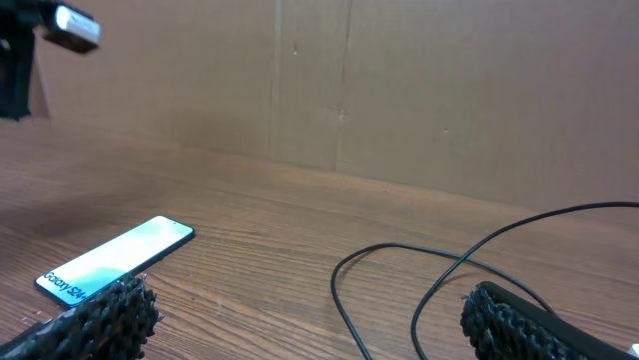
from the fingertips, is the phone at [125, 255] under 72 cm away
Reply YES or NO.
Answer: YES
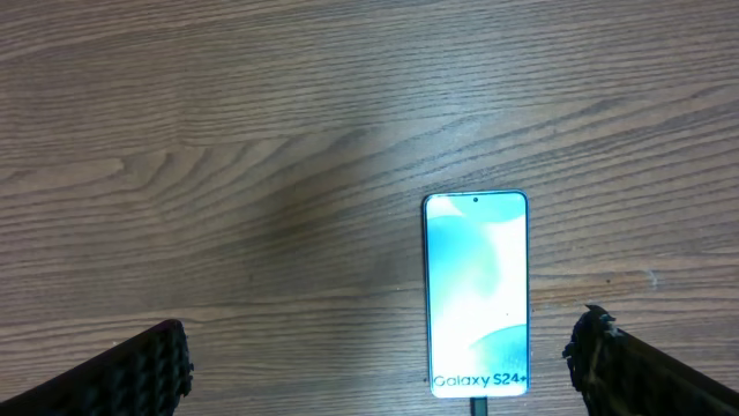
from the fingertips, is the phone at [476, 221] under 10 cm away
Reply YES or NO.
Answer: NO
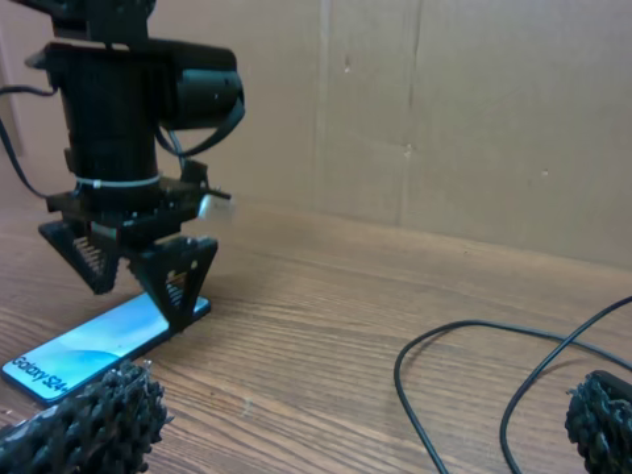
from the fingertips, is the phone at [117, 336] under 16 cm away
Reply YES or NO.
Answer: NO
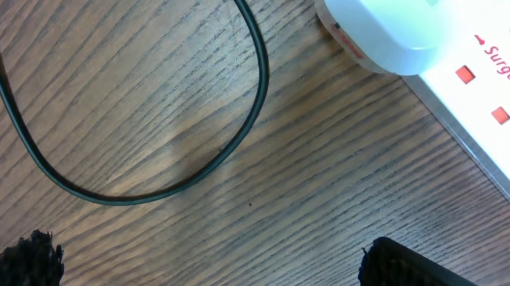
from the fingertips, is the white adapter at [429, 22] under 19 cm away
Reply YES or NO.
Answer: YES
